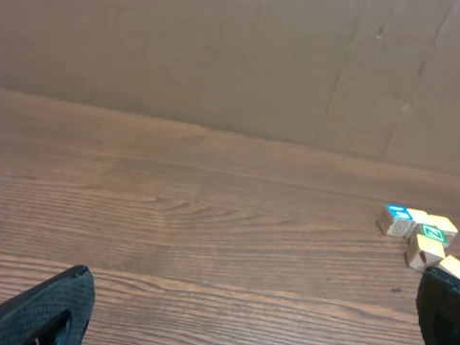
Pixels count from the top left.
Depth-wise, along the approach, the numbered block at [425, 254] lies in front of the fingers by 21 cm.
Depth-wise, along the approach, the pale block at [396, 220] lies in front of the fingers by 27 cm.
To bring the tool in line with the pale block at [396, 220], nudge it right.
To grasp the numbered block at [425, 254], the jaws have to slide right.
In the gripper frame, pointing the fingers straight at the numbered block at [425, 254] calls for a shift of 20 cm right and 17 cm down.
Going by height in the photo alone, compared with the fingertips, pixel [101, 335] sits lower.
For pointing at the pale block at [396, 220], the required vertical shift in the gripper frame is down.
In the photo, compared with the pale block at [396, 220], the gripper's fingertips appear lower.
